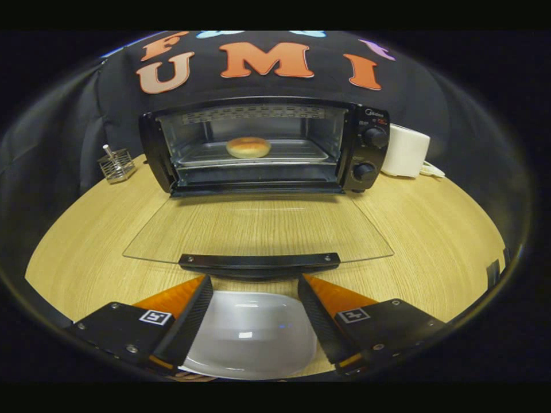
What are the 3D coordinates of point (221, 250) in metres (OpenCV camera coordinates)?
(-0.067, 0.064, 0.221)

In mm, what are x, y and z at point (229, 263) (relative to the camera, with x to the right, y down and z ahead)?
(-42, 61, 165)

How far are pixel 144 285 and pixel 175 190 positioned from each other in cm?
20.0

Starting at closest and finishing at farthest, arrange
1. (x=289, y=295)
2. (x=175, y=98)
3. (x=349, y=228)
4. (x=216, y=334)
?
(x=216, y=334) → (x=289, y=295) → (x=349, y=228) → (x=175, y=98)

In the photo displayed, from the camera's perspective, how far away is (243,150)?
0.29 m

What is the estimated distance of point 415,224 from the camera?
25.5 cm

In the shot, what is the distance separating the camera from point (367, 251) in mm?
214

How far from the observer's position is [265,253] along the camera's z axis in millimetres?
216

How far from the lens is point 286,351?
0.374 feet

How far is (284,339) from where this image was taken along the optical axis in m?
0.12

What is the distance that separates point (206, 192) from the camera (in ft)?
0.98

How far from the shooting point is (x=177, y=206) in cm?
30.7

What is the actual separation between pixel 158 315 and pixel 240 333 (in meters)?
0.10

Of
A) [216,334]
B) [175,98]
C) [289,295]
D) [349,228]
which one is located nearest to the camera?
[216,334]

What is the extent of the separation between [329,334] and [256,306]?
0.10 metres

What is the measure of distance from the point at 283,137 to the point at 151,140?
0.30m

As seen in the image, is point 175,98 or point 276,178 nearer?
point 276,178

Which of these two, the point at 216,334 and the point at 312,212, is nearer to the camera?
the point at 216,334

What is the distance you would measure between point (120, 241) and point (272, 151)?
0.33 meters

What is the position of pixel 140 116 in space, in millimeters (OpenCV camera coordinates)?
(-201, -166, 201)

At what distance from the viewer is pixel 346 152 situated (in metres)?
0.25

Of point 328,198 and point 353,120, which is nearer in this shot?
point 353,120

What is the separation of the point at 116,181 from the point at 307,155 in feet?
1.86
